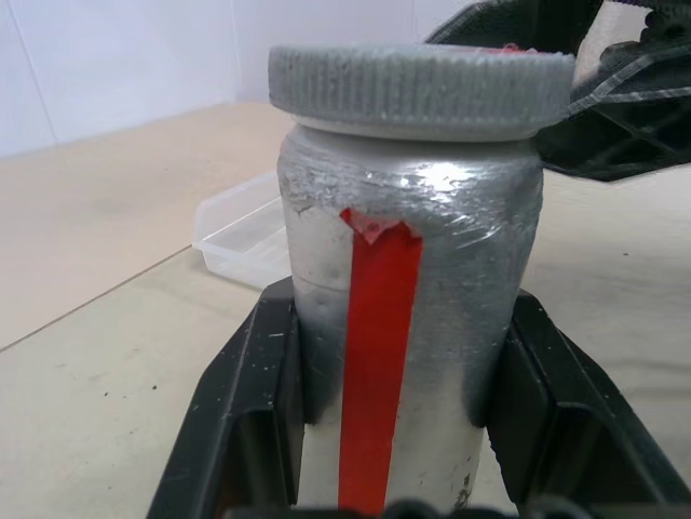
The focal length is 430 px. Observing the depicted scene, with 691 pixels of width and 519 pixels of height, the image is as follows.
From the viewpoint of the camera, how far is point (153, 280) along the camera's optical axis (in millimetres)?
288

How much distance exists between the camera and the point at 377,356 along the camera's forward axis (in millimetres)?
65

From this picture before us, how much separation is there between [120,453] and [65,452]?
23 mm

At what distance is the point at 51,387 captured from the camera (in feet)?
0.676

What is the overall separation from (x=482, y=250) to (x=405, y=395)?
2.7 centimetres

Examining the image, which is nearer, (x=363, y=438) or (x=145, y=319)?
(x=363, y=438)

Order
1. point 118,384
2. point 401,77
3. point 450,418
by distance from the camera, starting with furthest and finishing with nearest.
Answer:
1. point 118,384
2. point 450,418
3. point 401,77

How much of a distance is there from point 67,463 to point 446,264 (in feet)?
0.611

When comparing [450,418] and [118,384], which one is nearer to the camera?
[450,418]

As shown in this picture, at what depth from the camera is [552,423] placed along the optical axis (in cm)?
6.0

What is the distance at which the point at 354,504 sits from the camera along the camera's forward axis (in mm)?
80

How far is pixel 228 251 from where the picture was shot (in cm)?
27.8

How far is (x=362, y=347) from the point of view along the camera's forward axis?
6.5cm

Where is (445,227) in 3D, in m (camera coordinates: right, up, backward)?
(0.013, 0.004, -0.058)

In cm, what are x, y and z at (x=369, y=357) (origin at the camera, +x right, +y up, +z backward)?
(0.4, -1.5, -6.5)

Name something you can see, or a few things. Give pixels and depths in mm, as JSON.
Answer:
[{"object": "lidded jar", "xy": [407, 292], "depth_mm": 61}]

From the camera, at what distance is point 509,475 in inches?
2.82

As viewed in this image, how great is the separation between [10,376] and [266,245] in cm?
16.8
